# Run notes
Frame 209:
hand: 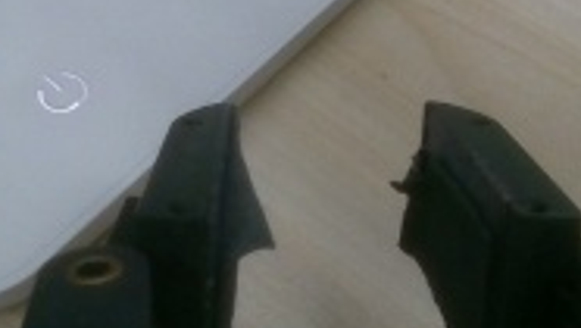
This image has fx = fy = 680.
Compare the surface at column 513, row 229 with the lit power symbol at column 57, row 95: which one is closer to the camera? the surface at column 513, row 229
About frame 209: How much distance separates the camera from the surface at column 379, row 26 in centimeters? 17.5 cm
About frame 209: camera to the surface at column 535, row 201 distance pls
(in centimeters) 7.4 cm
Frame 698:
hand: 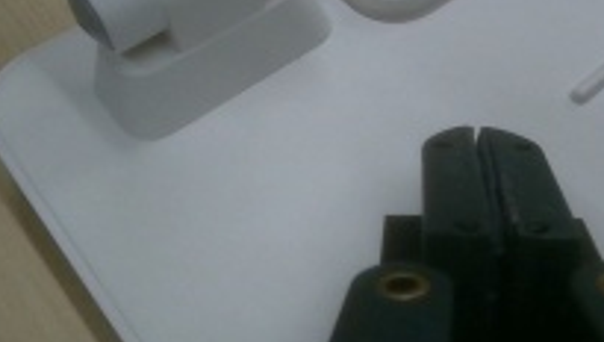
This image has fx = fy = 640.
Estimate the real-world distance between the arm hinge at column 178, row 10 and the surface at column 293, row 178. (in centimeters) 3.6 cm
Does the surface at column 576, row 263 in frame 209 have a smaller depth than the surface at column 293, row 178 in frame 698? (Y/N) Y
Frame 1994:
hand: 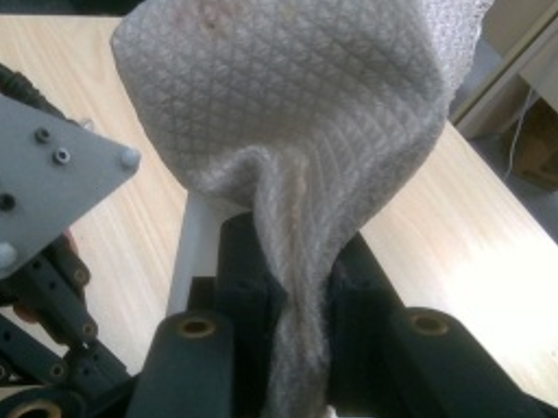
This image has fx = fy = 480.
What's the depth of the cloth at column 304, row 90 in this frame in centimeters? 8.0 cm
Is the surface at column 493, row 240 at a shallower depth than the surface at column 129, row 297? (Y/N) N
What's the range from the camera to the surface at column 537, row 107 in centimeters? 176.8 cm
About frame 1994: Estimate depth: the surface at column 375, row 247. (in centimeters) 37.1 cm
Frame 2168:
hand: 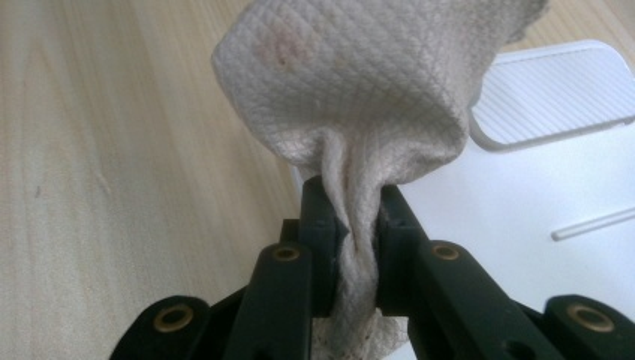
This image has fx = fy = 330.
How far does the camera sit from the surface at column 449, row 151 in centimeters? 8.3 cm
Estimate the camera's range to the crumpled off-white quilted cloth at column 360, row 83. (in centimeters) 7.4 cm
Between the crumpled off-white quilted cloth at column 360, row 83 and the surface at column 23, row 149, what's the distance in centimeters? 13.6 cm
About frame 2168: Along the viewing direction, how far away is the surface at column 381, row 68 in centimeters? 7.1 cm
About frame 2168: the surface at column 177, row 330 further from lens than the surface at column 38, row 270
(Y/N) N
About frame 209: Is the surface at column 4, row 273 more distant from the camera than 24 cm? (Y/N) N
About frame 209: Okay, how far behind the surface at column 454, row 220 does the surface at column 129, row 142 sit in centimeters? 5.6 cm
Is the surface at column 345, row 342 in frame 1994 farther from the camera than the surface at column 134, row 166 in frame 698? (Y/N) N
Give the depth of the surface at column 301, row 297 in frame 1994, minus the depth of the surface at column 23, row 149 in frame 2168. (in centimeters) -4.7 cm
